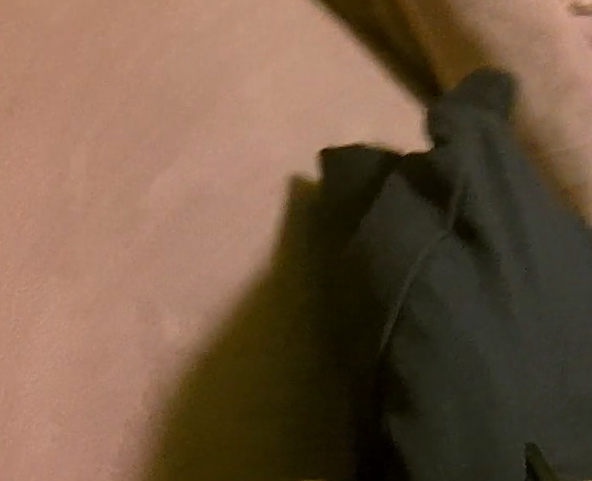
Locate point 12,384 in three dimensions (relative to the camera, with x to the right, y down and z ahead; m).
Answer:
(-0.085, 0.039, 0.168)

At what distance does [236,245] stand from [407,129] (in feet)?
0.678

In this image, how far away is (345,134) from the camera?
1.195ft

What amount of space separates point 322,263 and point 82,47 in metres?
0.153

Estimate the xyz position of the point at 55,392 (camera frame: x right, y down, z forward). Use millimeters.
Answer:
(-74, 43, 175)

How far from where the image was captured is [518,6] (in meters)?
0.426

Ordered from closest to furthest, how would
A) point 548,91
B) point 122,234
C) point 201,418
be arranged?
point 201,418 < point 122,234 < point 548,91

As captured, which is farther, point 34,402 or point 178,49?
point 178,49

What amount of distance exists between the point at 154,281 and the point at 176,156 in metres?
0.068

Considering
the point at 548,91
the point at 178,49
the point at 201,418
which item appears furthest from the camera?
the point at 548,91

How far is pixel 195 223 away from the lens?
25.2 cm

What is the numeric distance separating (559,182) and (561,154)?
0.91 inches

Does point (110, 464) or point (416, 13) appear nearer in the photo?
point (110, 464)

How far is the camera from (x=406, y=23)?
456 mm

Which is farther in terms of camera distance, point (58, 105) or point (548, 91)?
point (548, 91)

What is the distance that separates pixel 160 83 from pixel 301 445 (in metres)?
0.180

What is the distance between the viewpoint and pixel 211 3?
36.7 centimetres

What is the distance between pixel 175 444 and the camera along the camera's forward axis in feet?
0.618

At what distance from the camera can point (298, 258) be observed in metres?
0.277

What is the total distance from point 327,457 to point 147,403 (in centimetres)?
7.0

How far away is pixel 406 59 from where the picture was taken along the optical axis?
47.7cm

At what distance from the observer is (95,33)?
286mm

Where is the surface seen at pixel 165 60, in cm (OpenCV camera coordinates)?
(-6.9, -9.1, 30.6)
